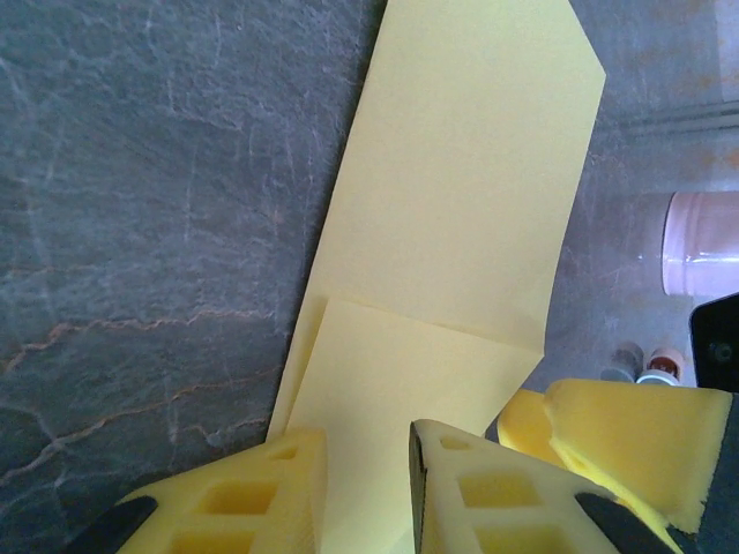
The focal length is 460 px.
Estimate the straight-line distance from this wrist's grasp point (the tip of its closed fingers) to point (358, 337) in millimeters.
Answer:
24

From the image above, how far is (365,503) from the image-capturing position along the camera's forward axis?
114mm

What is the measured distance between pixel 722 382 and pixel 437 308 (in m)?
0.128

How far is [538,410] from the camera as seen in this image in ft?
0.471

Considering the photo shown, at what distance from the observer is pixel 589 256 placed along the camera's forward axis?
0.230m

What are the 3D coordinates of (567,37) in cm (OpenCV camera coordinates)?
(8.2, -9.7, 18.2)

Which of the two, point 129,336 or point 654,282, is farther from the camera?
point 654,282

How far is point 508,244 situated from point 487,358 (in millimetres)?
40

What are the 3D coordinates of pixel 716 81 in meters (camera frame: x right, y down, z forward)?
(0.412, -0.230, 0.527)

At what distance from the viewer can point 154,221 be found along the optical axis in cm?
7.0

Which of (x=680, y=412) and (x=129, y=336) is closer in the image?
(x=129, y=336)

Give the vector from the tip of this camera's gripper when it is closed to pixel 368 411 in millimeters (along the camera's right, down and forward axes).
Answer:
(0, -2, 17)

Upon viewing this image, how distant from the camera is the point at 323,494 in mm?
88

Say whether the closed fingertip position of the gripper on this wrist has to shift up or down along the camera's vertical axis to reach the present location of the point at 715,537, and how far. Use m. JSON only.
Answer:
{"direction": "down", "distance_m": 0.018}

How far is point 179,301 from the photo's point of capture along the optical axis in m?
0.074

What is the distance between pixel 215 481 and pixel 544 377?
0.165 m

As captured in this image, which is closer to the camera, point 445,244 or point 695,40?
point 445,244

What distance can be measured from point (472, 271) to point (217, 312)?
0.087 meters

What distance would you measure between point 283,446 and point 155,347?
0.092 ft

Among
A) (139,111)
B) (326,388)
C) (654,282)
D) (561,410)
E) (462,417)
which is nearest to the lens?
(139,111)

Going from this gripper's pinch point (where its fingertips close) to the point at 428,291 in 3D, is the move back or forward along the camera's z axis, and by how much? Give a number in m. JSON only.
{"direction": "forward", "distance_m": 0.031}

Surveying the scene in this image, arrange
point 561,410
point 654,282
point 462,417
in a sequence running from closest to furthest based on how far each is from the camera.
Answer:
point 561,410, point 462,417, point 654,282

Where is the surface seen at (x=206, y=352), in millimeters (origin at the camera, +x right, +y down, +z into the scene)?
(-27, 13, 78)

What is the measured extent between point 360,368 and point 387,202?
0.040 meters

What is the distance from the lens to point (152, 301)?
7.1cm

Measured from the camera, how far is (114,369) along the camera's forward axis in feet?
0.222

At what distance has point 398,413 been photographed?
0.391ft
